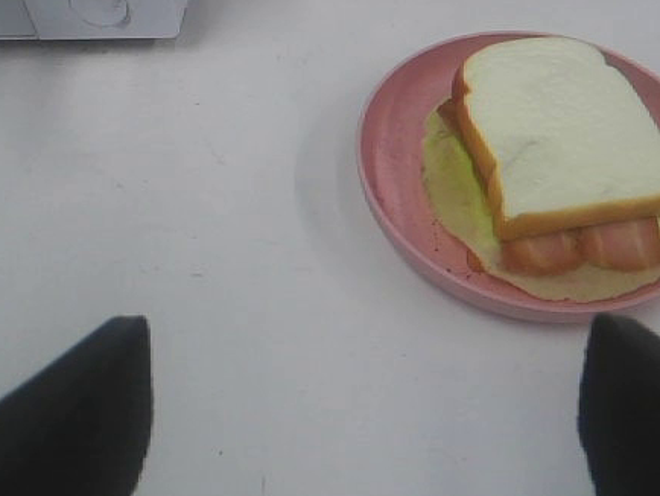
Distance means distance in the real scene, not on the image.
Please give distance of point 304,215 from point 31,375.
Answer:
The 3D distance between point 304,215 and point 31,375 comes to 0.16 metres.
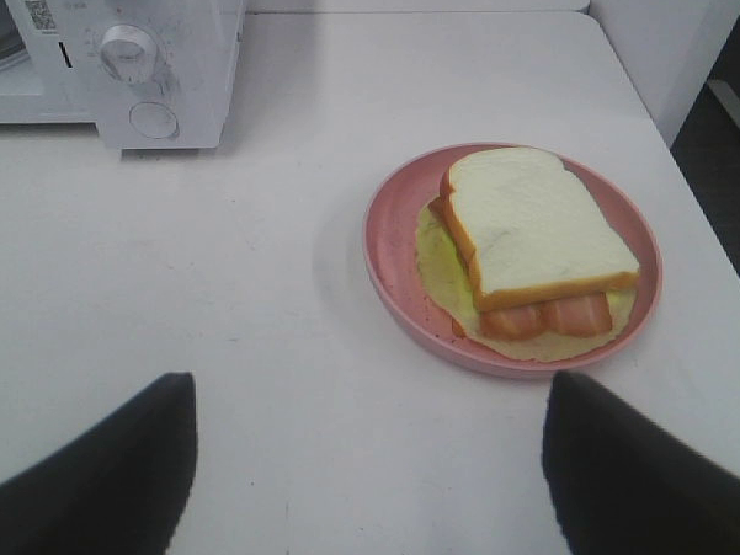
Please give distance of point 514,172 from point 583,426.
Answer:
The 3D distance between point 514,172 and point 583,426 comes to 0.36 metres.
